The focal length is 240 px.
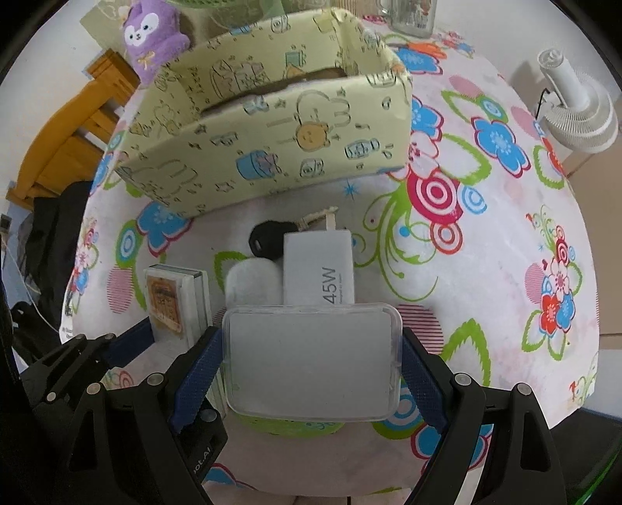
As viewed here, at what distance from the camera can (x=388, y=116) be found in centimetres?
11.6

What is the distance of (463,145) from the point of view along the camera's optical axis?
18.2 cm

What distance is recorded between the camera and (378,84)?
9.5 centimetres

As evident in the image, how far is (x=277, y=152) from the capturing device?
13.9 cm

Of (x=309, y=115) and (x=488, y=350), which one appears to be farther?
(x=488, y=350)

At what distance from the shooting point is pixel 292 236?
0.162 metres

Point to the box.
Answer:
[271, 155]

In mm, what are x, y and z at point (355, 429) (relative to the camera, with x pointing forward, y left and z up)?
(150, -36, -125)

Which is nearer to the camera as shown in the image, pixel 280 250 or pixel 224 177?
pixel 224 177

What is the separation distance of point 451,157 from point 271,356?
22.3cm

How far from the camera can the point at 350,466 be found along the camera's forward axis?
0.467 ft

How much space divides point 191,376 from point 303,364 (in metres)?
0.049

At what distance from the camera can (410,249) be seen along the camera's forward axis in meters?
0.172

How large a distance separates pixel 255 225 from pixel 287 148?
0.254 feet

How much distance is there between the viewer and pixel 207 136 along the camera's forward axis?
4.41 inches

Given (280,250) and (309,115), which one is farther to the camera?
(280,250)

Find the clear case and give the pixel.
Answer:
(311, 361)

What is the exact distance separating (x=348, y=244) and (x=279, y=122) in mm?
88

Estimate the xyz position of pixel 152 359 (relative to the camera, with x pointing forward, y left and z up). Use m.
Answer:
(0.187, 0.155, -0.092)
